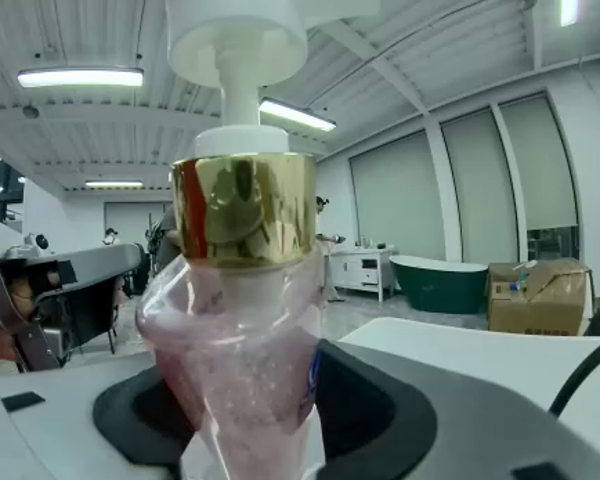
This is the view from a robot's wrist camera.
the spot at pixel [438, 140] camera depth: 9 feet
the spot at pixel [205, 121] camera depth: 9 feet
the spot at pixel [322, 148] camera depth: 14 feet
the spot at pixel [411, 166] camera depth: 11 feet
